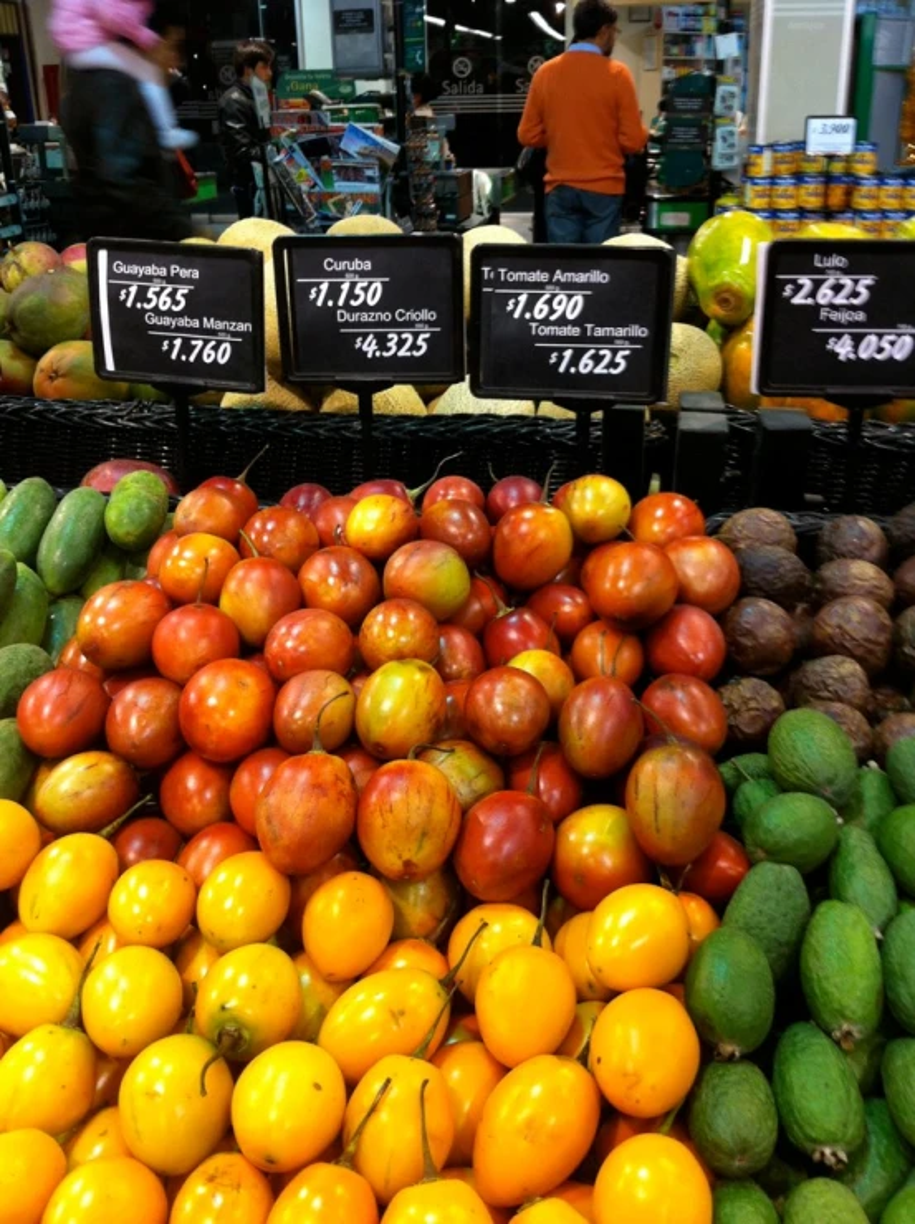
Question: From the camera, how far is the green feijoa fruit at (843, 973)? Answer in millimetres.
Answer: Seen from the camera, the green feijoa fruit at (843, 973) lies at a depth of 797 millimetres.

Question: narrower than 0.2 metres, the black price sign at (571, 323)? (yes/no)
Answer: yes

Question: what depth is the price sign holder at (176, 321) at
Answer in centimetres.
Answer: The z-distance from the camera to the price sign holder at (176, 321) is 108 centimetres.

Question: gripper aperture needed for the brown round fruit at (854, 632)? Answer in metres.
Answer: The brown round fruit at (854, 632) measures 0.05 metres across.

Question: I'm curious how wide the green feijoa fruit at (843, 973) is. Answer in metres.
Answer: In reality, the green feijoa fruit at (843, 973) is 0.04 metres wide.

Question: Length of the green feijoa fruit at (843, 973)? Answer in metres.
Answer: Along its longest axis, the green feijoa fruit at (843, 973) measures 0.07 metres.

